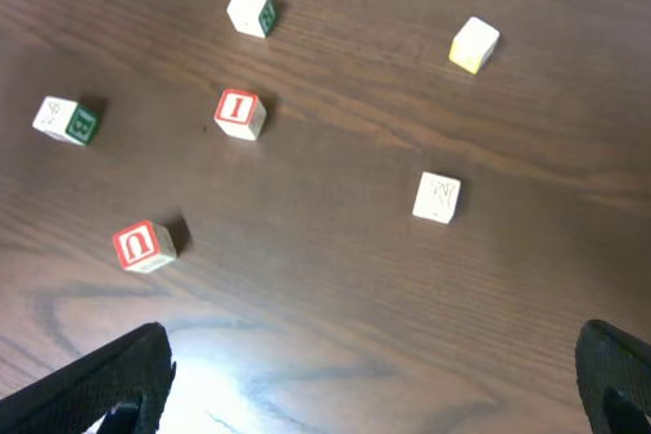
1. Of the pale block seen at (438, 194) and the green-sided block seen at (81, 130), which one is closer to the gripper's fingertips?
the pale block
2. Does a move to the right take the gripper away from the red-printed block seen at (144, 245)?
yes
3. Is the red-printed block seen at (144, 245) located up or down from the green-sided block seen at (81, 130), as seen in the picture?
down
4. Would the gripper fingertips undershoot the red-printed block seen at (144, 245) given a forward move of 10 cm?
yes
